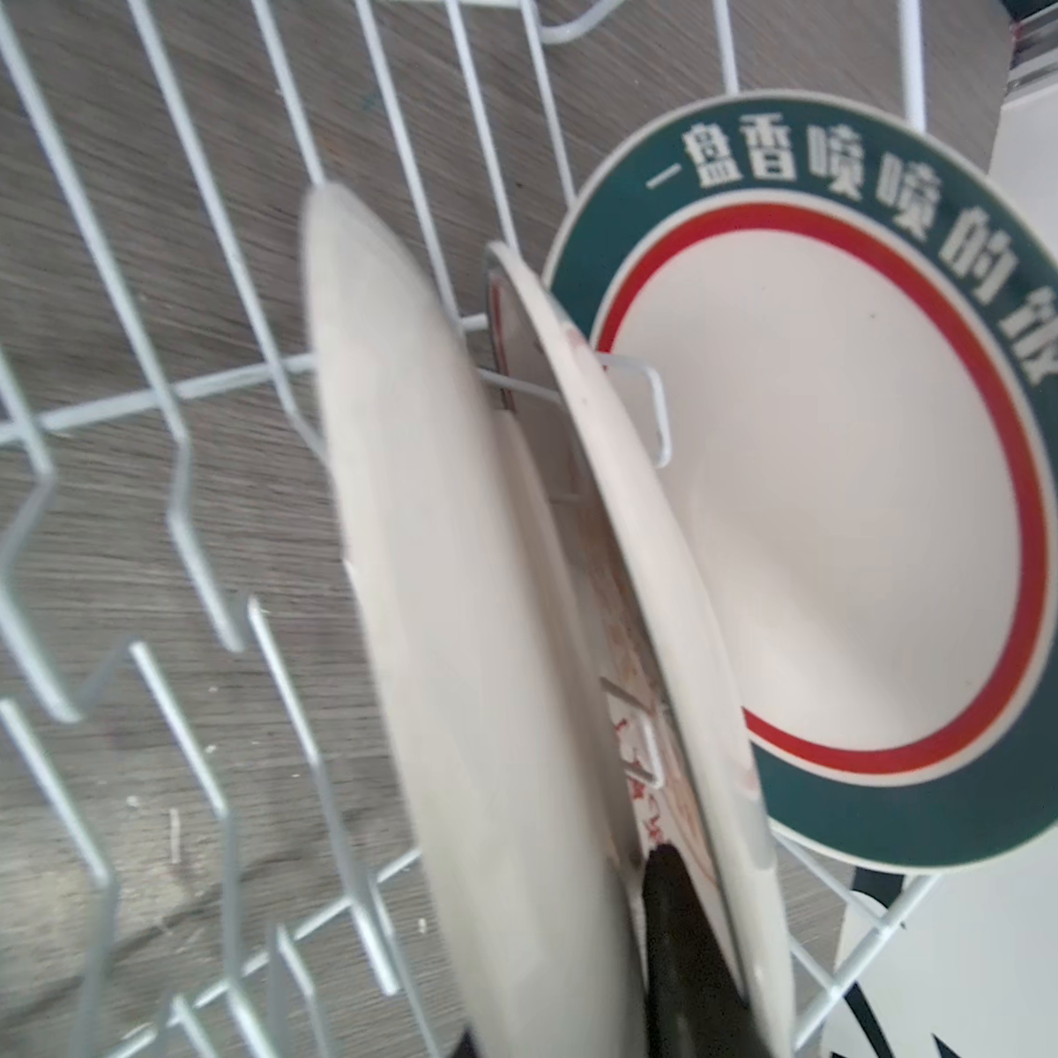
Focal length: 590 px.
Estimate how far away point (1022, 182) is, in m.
0.414
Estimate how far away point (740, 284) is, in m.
0.137
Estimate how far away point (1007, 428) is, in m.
0.115
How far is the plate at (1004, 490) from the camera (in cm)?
10.9
